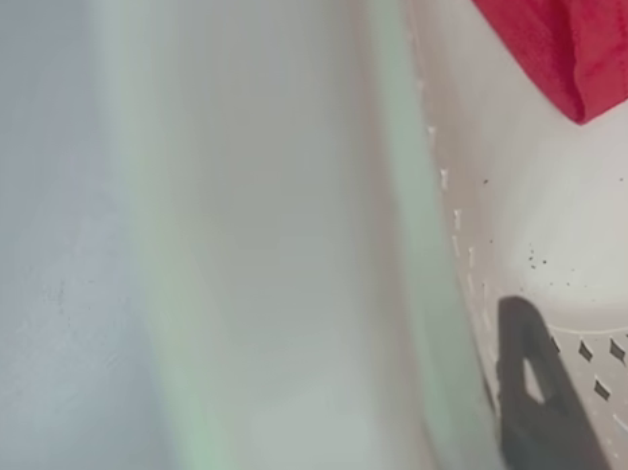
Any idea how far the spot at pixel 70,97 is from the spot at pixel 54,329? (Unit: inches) 5.7 in
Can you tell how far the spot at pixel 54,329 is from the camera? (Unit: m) 0.467 m
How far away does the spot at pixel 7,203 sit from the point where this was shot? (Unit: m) 0.448 m
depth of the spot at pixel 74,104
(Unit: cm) 43.2 cm
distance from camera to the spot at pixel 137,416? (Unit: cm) 48.4 cm
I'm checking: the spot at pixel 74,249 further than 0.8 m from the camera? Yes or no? No
